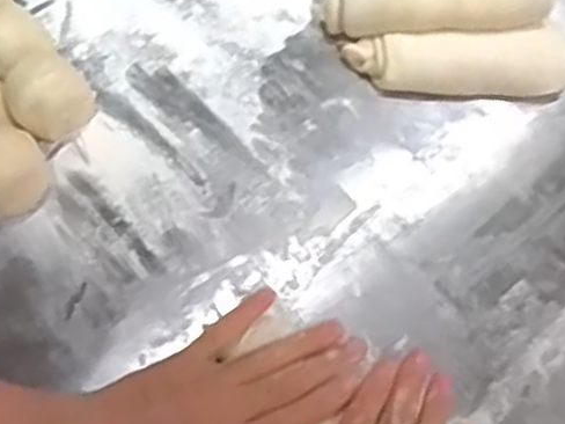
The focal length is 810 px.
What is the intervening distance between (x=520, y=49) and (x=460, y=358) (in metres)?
0.23

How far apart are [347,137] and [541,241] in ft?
0.50

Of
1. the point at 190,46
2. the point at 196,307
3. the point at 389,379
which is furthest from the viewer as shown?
the point at 190,46

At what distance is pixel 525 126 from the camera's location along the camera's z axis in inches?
23.19

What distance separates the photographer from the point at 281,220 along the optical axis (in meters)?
0.55

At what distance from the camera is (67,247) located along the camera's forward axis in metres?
0.53

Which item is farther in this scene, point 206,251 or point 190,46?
point 190,46

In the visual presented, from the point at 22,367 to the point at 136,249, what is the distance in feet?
0.34

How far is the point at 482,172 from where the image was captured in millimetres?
576

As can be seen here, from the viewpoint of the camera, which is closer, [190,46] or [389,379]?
[389,379]

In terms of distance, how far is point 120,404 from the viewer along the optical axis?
0.45 metres

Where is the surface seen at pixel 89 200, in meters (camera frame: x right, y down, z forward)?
(-0.132, -0.008, 0.549)

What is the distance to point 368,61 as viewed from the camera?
587 millimetres

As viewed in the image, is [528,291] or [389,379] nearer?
[389,379]

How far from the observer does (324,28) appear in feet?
2.01

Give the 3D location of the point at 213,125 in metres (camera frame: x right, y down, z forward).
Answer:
(-0.050, -0.062, 0.579)

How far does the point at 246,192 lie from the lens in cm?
55.8

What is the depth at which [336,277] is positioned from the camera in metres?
0.54

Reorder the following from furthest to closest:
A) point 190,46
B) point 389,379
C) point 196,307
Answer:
point 190,46, point 196,307, point 389,379

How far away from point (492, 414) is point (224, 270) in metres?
0.19

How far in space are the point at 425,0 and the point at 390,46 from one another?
40 mm

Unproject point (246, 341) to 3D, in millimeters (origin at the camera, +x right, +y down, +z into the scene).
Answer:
(-22, 78, 489)

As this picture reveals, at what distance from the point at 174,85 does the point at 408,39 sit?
173 millimetres
